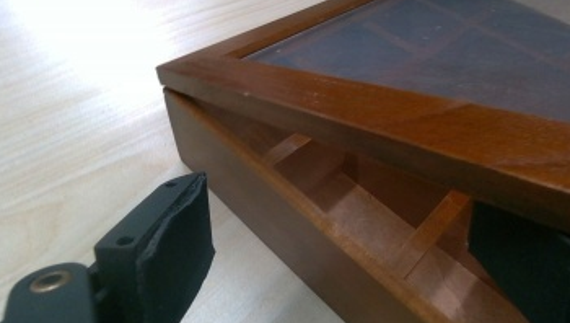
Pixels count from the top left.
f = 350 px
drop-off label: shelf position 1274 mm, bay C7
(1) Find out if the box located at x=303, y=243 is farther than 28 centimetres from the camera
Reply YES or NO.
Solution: NO
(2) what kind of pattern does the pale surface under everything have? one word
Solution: Woodgrain
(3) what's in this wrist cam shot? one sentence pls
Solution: A brown wooden box with internal dividers and a clear-windowed lid slightly open sits on a pale wood-look surface, with dark gripper fingers at the bottom left and right edges.
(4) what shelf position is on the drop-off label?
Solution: 1274 mm
